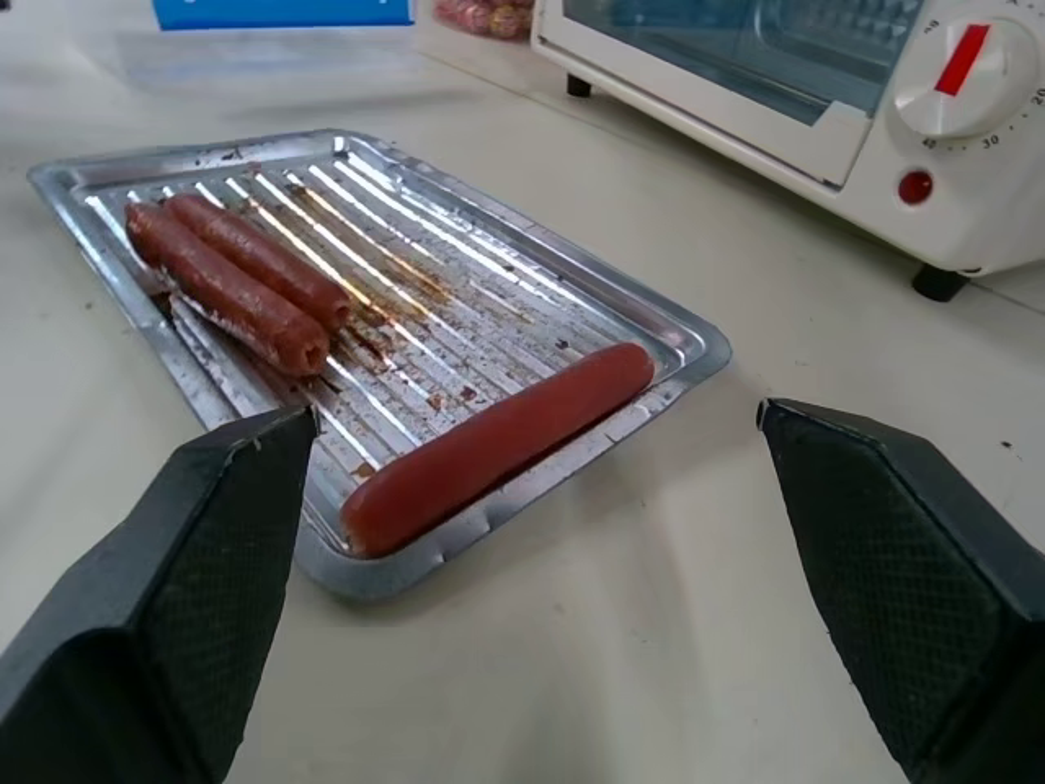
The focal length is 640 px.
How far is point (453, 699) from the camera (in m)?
0.118
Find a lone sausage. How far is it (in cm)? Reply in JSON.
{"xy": [489, 438], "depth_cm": 14.5}
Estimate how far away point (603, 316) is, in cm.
22.0
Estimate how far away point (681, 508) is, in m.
0.161
